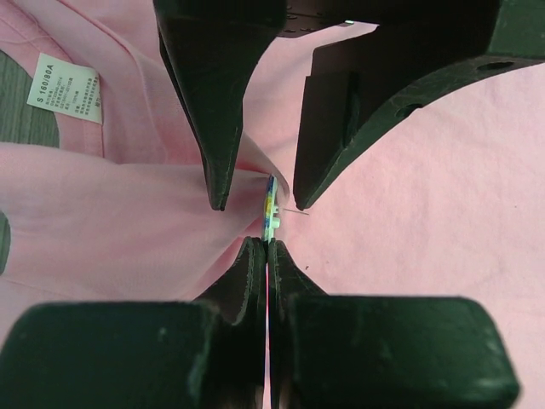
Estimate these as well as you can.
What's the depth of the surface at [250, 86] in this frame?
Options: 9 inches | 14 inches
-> 9 inches
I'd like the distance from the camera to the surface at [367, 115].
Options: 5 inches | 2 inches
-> 5 inches
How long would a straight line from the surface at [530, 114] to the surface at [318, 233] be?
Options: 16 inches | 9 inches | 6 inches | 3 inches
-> 9 inches
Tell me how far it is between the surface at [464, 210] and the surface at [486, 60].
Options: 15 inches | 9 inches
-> 9 inches
